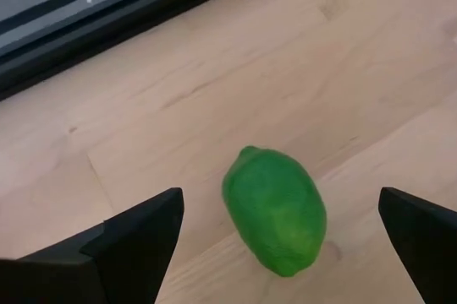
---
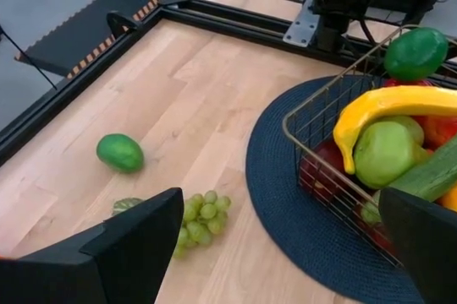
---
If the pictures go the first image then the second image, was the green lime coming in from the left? no
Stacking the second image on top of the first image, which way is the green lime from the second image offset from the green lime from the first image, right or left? left
